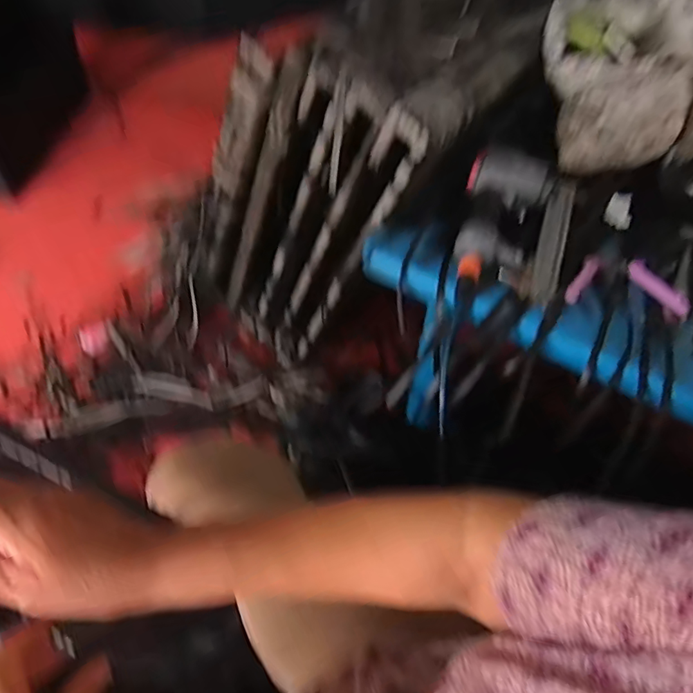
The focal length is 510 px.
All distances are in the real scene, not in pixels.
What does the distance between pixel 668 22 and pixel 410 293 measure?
611 millimetres

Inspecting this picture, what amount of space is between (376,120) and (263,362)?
2.224 ft

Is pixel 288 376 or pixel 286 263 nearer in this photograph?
pixel 286 263

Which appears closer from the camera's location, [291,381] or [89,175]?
[291,381]

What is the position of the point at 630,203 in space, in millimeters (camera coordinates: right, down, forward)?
(400, -200, 752)

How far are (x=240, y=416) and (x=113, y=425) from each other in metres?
0.282

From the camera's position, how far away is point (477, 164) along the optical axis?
759 millimetres

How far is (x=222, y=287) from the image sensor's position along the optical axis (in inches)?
47.16

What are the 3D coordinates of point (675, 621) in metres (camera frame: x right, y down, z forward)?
(0.135, 0.114, 0.205)

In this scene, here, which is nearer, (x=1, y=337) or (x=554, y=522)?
(x=554, y=522)

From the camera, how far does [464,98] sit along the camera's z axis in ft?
2.236

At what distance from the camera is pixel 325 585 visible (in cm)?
33.3

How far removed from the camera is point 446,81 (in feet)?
2.269

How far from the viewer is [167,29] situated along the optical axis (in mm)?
2158

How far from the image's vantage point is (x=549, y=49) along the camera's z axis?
2.634ft

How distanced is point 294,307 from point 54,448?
0.575m

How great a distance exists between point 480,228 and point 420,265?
89 mm

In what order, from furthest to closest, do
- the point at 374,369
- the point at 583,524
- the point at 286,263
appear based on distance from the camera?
the point at 374,369
the point at 286,263
the point at 583,524

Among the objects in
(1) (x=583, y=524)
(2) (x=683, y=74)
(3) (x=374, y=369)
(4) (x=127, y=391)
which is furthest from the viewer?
(3) (x=374, y=369)

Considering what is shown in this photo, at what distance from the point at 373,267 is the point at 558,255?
0.789ft

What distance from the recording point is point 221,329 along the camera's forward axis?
47.93 inches

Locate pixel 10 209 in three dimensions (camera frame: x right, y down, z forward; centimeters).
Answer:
(-101.4, -40.9, 156.3)

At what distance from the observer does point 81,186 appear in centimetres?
162.6
